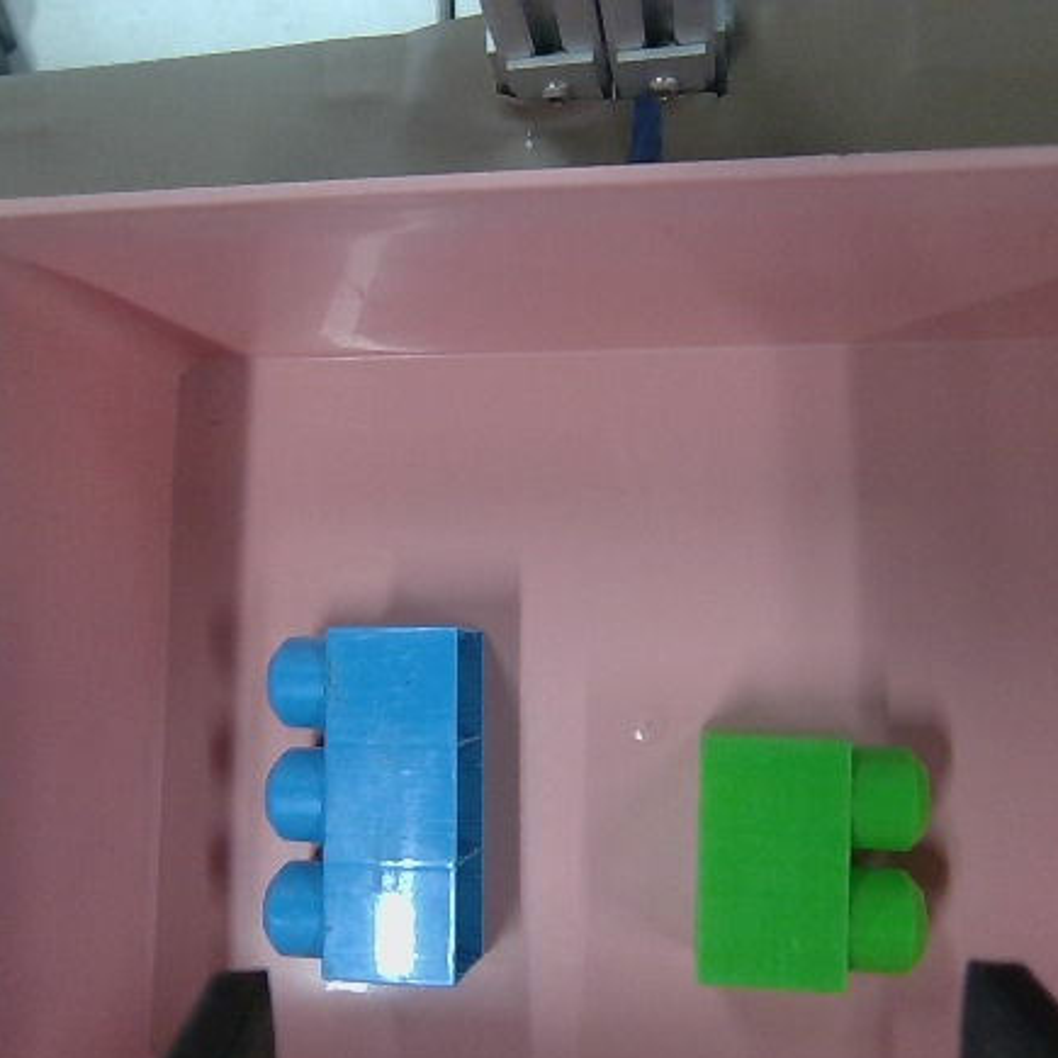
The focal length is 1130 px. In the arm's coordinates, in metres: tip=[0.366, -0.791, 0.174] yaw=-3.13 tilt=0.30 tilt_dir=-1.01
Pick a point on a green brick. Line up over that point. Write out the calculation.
Green brick: pixel (796, 862)
Where the gripper would land: (666, 865)
Error right in the image ≈ 0.034 m
Error up in the image ≈ 0.005 m
Image right, in the arm's axes = (cos(yaw), sin(yaw)) = (cos(-3.13), sin(-3.13)) = (-1.000, -0.012)
Image up, in the arm's axes = (-sin(yaw), cos(yaw)) = (0.012, -1.000)
Move = error right * image right + error up * image up = 0.034 * (-1.000, -0.012) + 0.005 * (0.012, -1.000) = (-0.034, -0.005) m
Target = tip + move = (0.366, -0.791) + (-0.034, -0.005) = (0.332, -0.796) m
Distance to move = sqrt((-0.034)^2 + (-0.005)^2) = 0.034 m
Lined up to begin with (within 0.02 m)? 0.034 >= 0.02, so no
